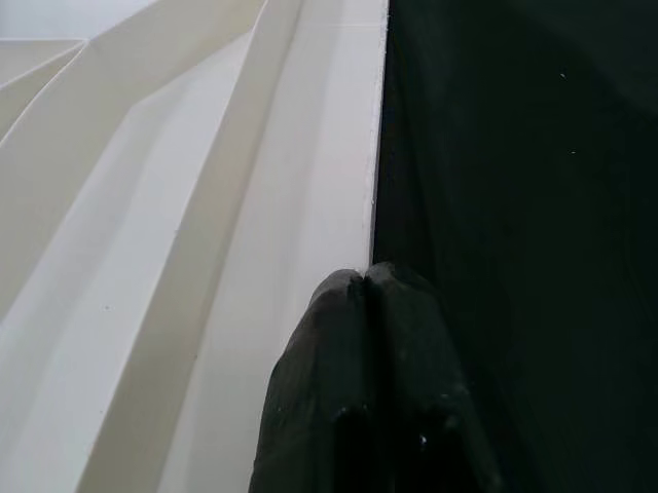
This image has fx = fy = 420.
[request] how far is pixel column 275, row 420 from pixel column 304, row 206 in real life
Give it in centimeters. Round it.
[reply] 9 cm
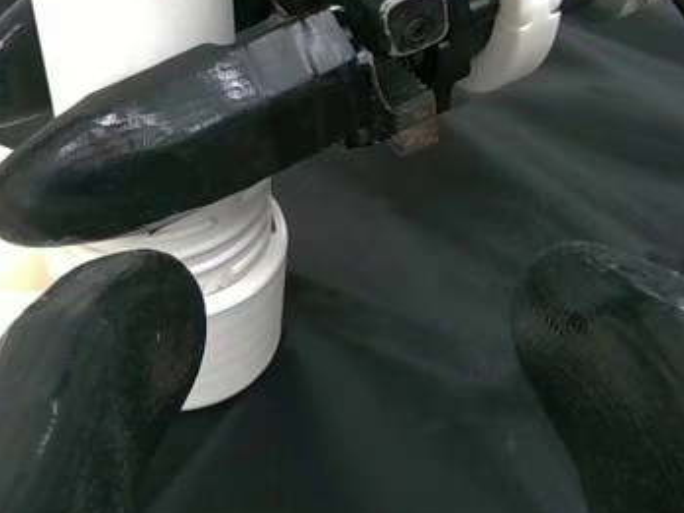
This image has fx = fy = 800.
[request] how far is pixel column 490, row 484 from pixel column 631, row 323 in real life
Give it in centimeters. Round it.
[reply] 14 cm
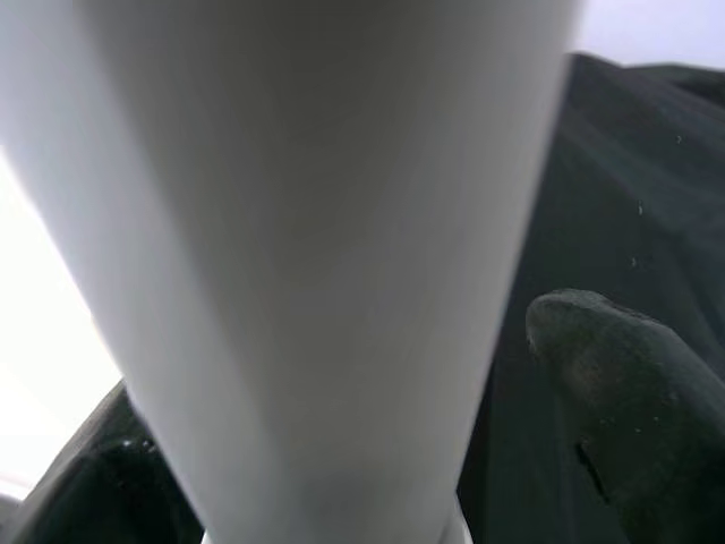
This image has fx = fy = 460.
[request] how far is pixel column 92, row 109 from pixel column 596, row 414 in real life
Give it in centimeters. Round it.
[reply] 11 cm
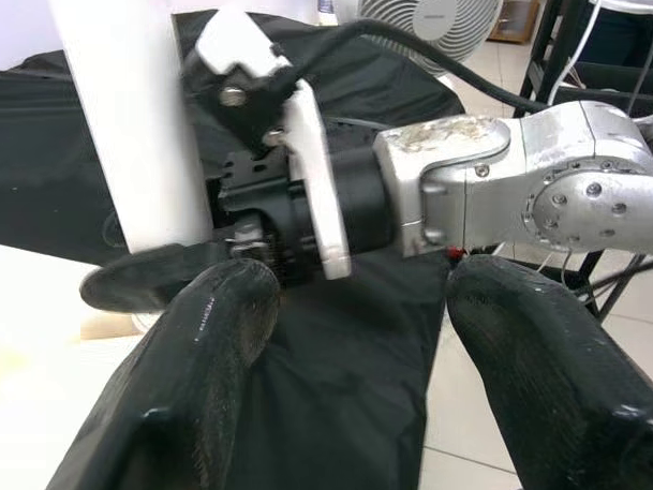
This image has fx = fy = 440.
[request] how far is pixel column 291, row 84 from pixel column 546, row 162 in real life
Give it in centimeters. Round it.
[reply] 10 cm
